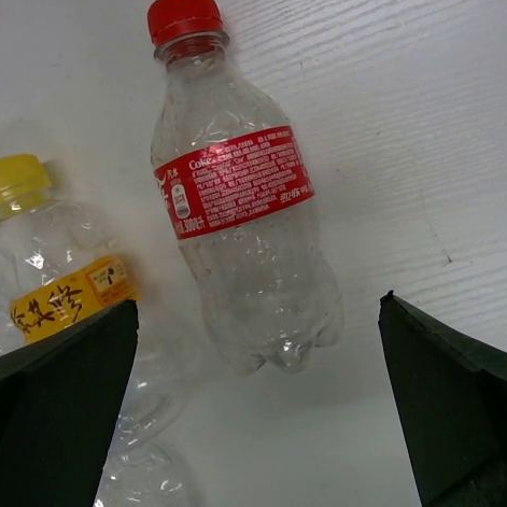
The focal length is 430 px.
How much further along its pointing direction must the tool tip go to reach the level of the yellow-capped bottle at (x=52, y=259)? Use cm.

Roughly 4.0 cm ahead of the tips.

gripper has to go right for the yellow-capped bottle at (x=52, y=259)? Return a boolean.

false

